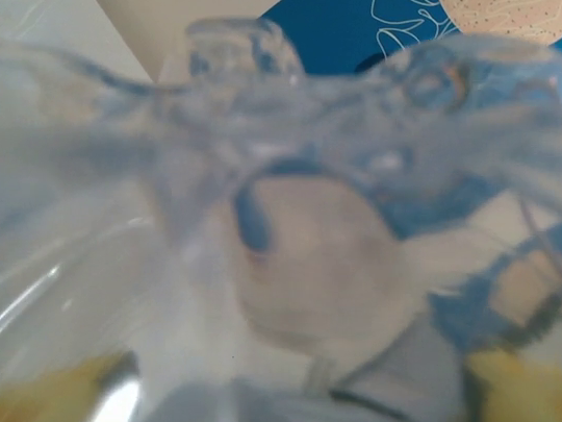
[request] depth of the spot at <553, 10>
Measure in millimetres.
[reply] 565
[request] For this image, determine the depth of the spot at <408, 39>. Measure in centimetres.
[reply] 63.1
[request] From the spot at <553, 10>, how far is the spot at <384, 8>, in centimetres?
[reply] 23.4
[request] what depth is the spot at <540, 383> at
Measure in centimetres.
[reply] 7.1
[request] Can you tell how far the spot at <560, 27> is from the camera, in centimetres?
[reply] 57.0
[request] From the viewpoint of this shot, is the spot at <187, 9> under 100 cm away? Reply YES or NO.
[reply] YES
